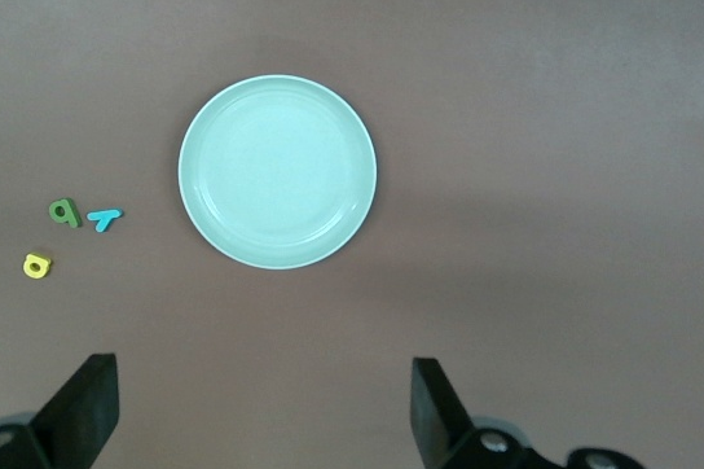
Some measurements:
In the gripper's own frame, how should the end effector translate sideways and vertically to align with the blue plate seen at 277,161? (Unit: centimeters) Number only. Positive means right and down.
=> (-1.1, -4.4)
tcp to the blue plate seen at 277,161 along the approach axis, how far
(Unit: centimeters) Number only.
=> 36.2
